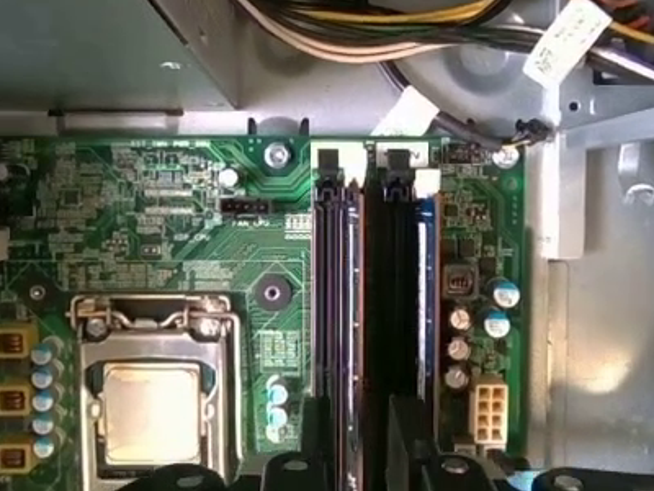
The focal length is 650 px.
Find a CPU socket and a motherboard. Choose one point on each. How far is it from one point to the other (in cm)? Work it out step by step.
CPU socket: pixel (159, 396), depth ≈ 20.3 cm
Motherboard: pixel (33, 323), depth ≈ 20.5 cm
Offset across the image ≈ 4.7 cm
Depth offset = 20.5 − 20.3 = 0.2 cm
Distance = √(offset across the image² + depth offset²) = √(4.7² + 0.2²) = 4.7 cm
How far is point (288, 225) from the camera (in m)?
0.205
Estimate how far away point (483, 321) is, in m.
0.201
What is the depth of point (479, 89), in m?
0.215
